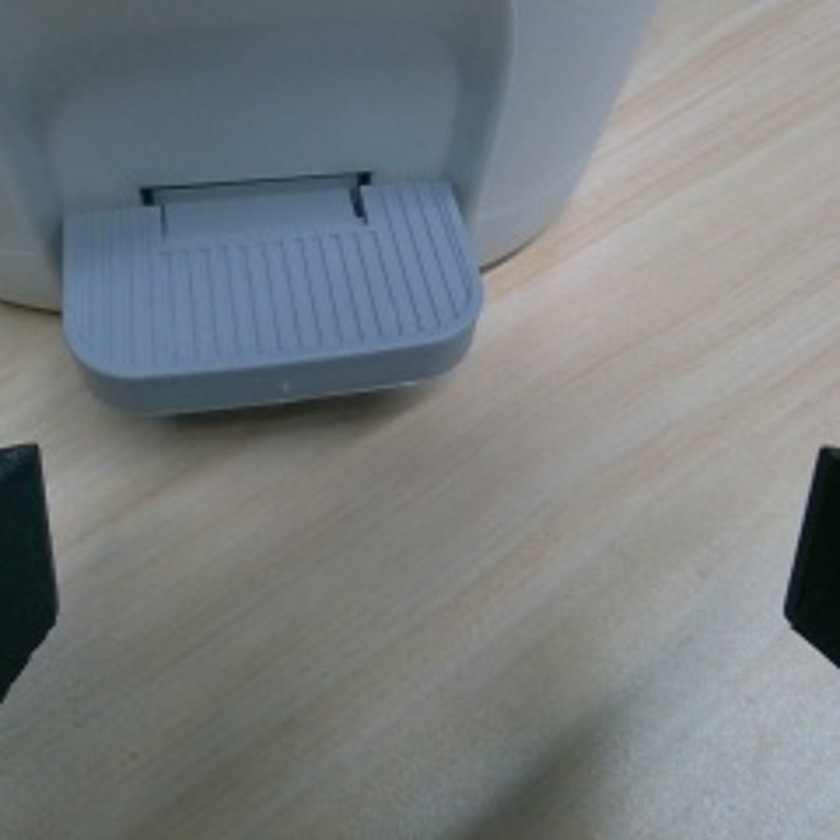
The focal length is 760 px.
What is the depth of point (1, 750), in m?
0.12
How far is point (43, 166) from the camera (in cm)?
12.2
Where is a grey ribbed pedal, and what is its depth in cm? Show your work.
Position in the image: (271, 299)
Opposite edges: (66, 310), (477, 275)
Size in the image = sqrt((477 - 66)**2 + (310 - 275)**2) = 412 px
Actual size ~ 6.7 cm
Depth = focal length * actual size / size in the image = 760 * 6.7 / 412 = 12.4 cm
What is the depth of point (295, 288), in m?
0.12
